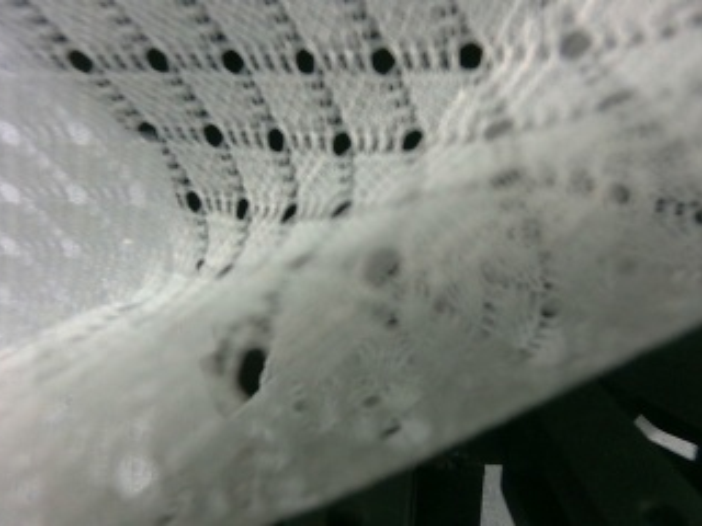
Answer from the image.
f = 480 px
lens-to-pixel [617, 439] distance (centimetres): 6.3
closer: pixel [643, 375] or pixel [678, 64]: pixel [643, 375]
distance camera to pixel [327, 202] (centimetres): 12.9
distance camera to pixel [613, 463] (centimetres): 5.9
